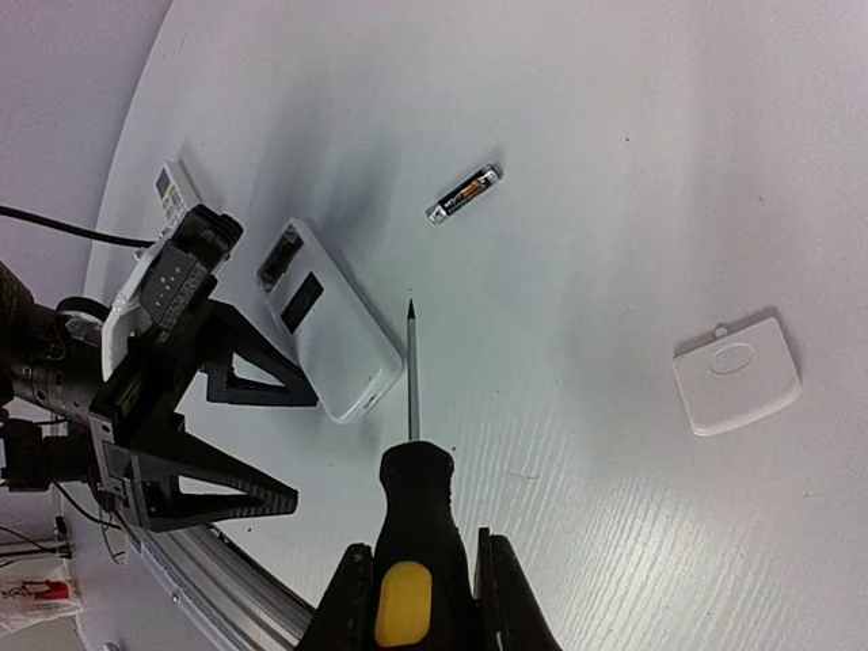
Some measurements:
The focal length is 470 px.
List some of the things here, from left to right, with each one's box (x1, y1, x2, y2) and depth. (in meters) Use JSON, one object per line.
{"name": "white plastic device", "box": [258, 220, 403, 423], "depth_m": 0.249}
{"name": "black battery", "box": [426, 164, 502, 225], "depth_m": 0.222}
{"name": "white plastic device", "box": [673, 317, 802, 437], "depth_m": 0.156}

